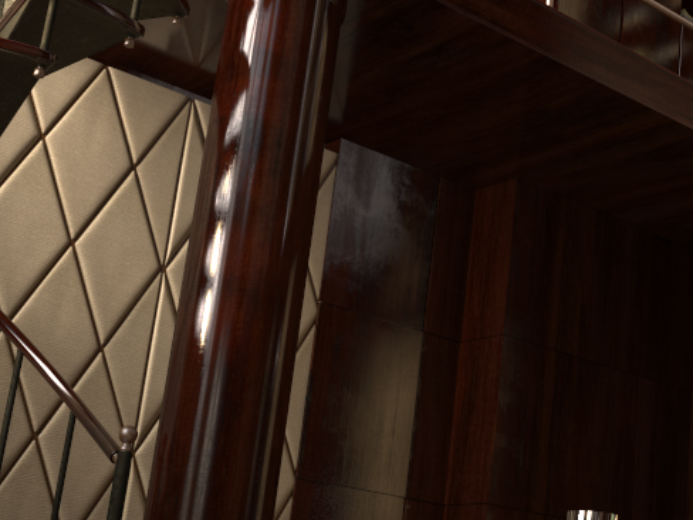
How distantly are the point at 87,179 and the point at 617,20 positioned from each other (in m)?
2.18

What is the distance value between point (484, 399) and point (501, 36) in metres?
1.44

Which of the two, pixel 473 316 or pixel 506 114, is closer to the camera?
pixel 506 114

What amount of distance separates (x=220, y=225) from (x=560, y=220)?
6.43 feet

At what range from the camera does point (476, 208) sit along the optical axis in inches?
191

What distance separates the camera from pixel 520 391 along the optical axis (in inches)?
178

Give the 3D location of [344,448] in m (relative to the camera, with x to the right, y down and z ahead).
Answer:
(-0.01, 0.64, 4.32)

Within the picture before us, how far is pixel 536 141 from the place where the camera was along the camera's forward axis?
434 centimetres

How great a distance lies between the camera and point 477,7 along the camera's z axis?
359 centimetres

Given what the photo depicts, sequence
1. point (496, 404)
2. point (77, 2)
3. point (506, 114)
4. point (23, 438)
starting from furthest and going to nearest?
1. point (496, 404)
2. point (506, 114)
3. point (23, 438)
4. point (77, 2)

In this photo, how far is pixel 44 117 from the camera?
12.8 ft

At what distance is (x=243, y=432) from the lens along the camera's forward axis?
304 centimetres

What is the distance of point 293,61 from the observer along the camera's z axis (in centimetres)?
331

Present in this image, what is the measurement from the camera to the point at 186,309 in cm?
316

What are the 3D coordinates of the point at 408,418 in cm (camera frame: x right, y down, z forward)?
(22, 57, 450)

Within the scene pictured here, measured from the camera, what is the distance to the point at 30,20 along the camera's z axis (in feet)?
9.85

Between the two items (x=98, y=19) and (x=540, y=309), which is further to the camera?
(x=540, y=309)

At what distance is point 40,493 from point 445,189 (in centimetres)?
189

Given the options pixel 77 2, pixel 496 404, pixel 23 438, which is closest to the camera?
pixel 77 2

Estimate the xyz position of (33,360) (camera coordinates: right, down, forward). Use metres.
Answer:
(-0.82, 0.27, 3.45)

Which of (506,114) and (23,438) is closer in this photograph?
(23,438)

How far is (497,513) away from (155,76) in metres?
1.89

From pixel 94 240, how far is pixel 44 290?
0.73 ft
